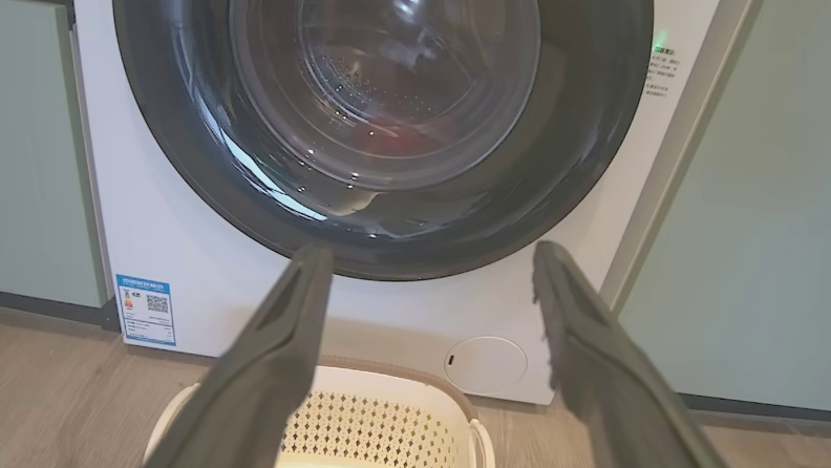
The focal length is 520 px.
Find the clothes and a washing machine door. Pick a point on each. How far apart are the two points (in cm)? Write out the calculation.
Clothes: at (392, 141), depth: about 57.4 cm
Washing machine door: at (381, 33), depth: about 52.7 cm
Gap in the image plane: about 10.6 cm
Depth gap = 57.4 - 52.7 = 4.7 cm
Straight-line distance = sqrt(gap in the image plane^2 + depth gap^2) = sqrt(10.6^2 + 4.7^2) = 11.6 cm
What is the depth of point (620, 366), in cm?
7.3
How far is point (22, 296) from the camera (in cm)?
68.6
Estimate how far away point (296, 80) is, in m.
0.554
